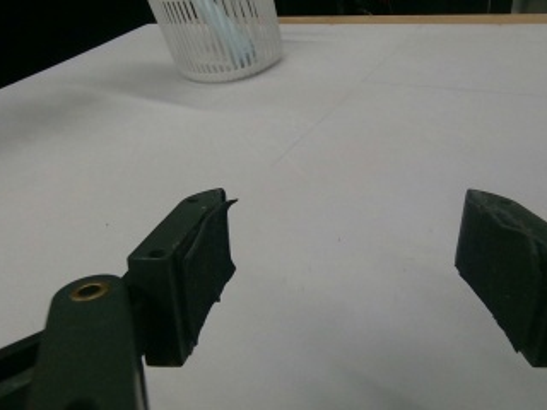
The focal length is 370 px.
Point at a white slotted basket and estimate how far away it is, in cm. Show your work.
Position in the image: (223, 36)
Endpoints: (166, 41), (281, 41)
Span in the image = 281 - 166 = 115 px
Real span ≈ 11.6 cm
Depth = focal length × real span / span in the image = 370 × 11.6 / 115 = 37.3 cm
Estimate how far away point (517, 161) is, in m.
0.216
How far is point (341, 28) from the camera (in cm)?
45.2
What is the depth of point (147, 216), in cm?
23.3
